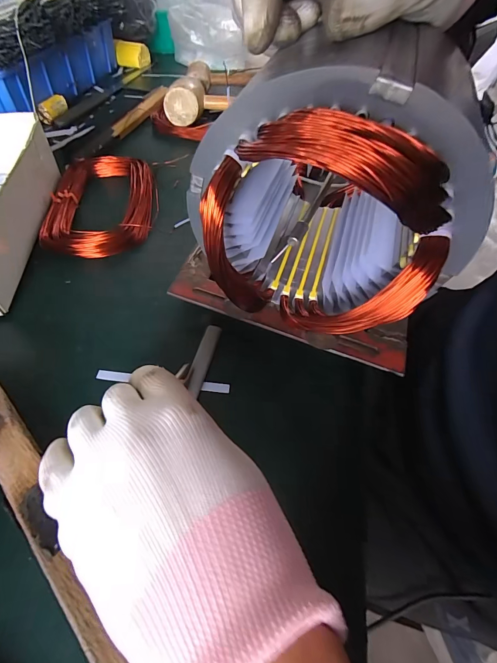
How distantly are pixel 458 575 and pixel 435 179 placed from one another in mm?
359

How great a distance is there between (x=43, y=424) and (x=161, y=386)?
13.3 cm

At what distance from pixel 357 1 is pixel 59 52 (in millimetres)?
570

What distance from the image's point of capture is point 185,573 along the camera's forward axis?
0.119 metres

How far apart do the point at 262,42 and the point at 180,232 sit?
0.227 m

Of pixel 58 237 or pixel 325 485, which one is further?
pixel 325 485

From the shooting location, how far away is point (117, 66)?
1.982ft

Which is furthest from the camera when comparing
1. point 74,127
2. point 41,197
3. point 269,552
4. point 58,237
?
point 74,127

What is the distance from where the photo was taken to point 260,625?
11.1 centimetres

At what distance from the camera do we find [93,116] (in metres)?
0.500

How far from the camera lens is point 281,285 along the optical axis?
23.6cm

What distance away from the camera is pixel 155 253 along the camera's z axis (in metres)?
0.346

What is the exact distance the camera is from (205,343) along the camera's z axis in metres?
0.285

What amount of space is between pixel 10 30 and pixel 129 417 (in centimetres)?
60.8

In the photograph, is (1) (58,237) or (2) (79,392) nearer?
(2) (79,392)

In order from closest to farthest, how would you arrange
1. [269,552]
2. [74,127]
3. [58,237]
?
[269,552], [58,237], [74,127]

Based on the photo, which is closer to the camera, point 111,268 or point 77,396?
point 77,396

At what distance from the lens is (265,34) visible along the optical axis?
0.154 metres

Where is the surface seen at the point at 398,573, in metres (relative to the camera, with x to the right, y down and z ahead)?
(0.139, 0.234, 0.366)

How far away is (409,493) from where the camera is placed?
37.0 centimetres

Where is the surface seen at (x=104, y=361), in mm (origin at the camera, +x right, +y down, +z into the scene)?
(-127, 25, 267)

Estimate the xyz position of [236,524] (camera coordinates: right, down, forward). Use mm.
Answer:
(-7, 71, 129)

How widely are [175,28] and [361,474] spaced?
813 millimetres
